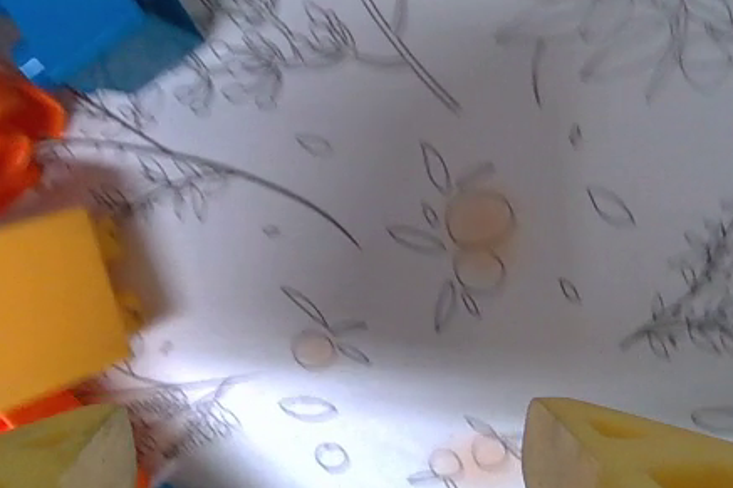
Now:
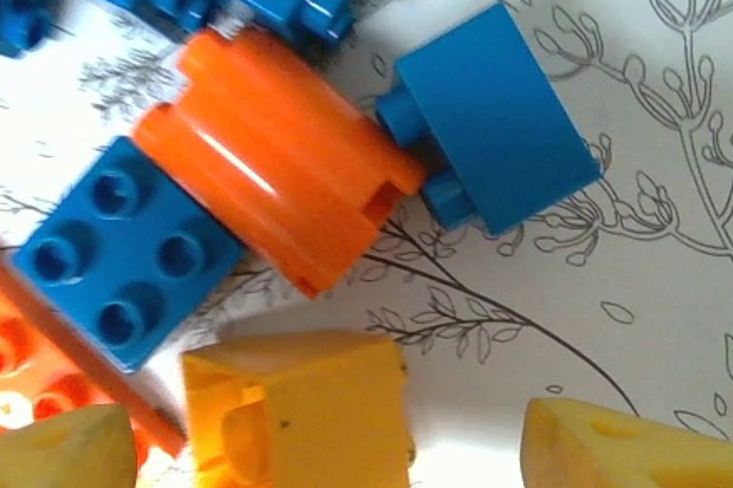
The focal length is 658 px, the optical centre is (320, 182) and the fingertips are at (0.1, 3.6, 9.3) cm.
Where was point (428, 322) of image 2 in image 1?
[144, 190]
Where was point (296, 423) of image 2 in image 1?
out of view
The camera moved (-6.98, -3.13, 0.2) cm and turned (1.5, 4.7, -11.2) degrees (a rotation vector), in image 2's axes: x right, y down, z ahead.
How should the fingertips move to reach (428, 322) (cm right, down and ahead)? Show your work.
Same point in image 1: (144, 190)
Lens distortion: small
Without the rotation = (144, 190) rotated by (-1.5, -4.7, 11.2) degrees = (85, 167)
Disparity in x = 85 − 428 = -343 px
Pixels from centre = 85 − 320 = -235 px
Depth = (focal length × move right − pixels from centre × move ahead) ÷ disparity = (658 × (-6.98) − (-235) × 0.2) ÷ (-343) = (-4592.84 − (-47)) ÷ (-343) = -4545.84 ÷ (-343) = 13.3 cm
Right of the camera = (x − centre x) × depth ÷ focal length = (428 − 320) × 13.3 ÷ 658 = 2.2 cm
Down from the camera = (y − centre y) × depth ÷ focal length = (322 − 182) × 13.3 ÷ 658 = 2.8 cm
From the fingertips = (right, down, depth) − fingertips = (2.2, 2.8, 13.3) − (0.1, 3.6, 9.3) = (2.1, -0.8, 4.0) cm
Between the fingers? no
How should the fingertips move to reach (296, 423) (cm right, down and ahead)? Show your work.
Same point in image 1: out of view, so can't triangulate
Depth ≈ 10.7 cm
Right of the camera = (x − centre x) × depth ÷ focal length = (296 − 320) × 10.7 ÷ 658 = -0.4 cm
Down from the camera = (y − centre y) × depth ÷ focal length = (423 − 182) × 10.7 ÷ 658 = 3.9 cm
From the fingertips = (right, down, depth) − fingertips = (-0.4, 3.9, 10.7) − (0.1, 3.6, 9.3) = (-0.5, 0.3, 1.4) cm
Between the fingers? maybe
